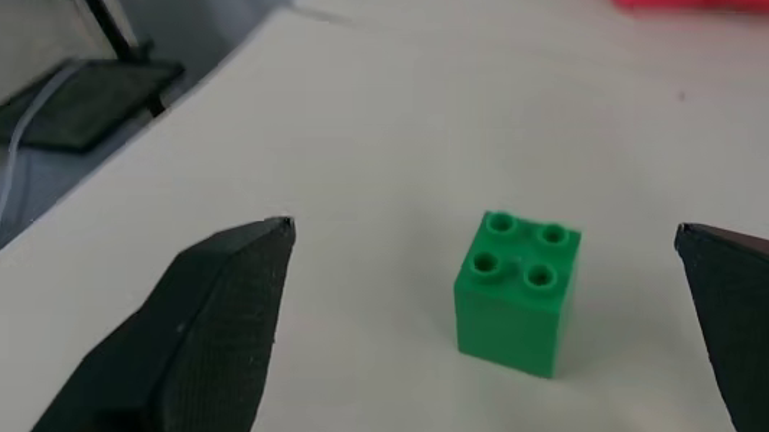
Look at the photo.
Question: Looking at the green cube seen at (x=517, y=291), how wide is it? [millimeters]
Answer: Around 29 mm

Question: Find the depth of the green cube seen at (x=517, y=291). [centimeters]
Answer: Around 14.9 cm

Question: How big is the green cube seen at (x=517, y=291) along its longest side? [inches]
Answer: Around 1.7 in

